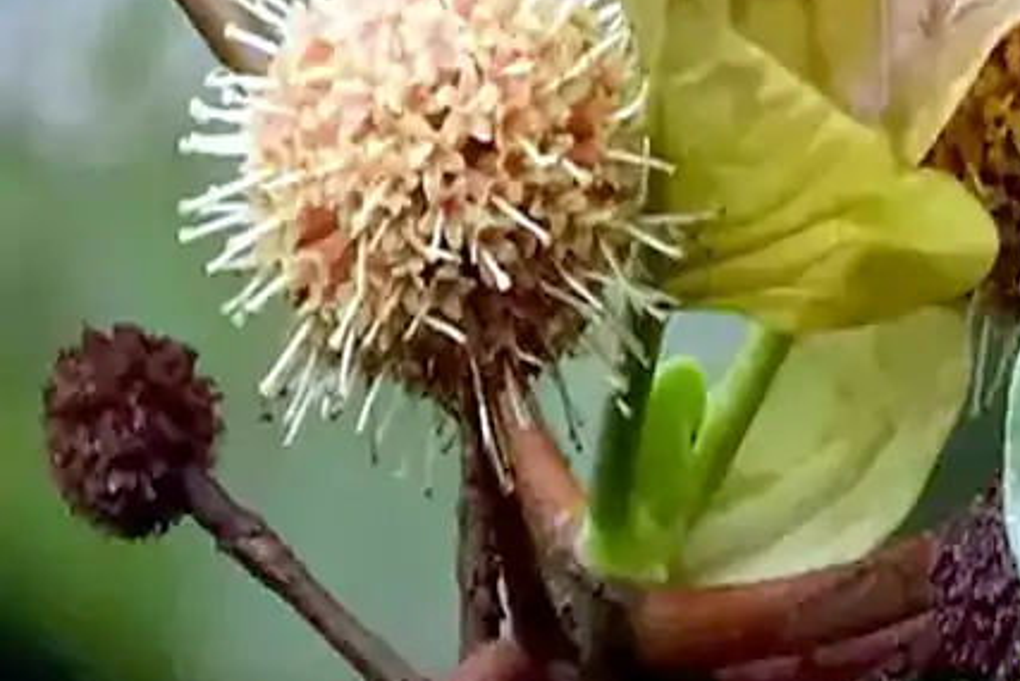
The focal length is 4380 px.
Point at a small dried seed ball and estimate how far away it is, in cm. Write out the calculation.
Position in the image: (130, 428)
Edge pixels: (127, 323), (130, 538)
Size in pixels = √((130 − 127)² + (538 − 323)²) = 215 px
Physical size ≈ 1.0 cm
Depth = focal length × physical size ÷ size in pixels = 4380 × 1.0 ÷ 215 = 20.4 cm
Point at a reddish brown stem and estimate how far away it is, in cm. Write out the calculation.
Position in the image: (724, 608)
Edge pixels: (529, 522), (916, 612)
Size in pixels = √((916 − 529)² + (612 − 522)²) = 397 px
Physical size ≈ 1.9 cm
Depth = focal length × physical size ÷ size in pixels = 4380 × 1.9 ÷ 397 = 21.0 cm
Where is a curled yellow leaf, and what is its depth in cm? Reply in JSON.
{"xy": [760, 130], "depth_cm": 18.5}
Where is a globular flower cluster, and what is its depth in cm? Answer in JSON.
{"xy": [433, 139], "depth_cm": 18.9}
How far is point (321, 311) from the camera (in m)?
0.192
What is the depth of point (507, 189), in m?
0.188
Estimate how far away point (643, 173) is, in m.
0.190
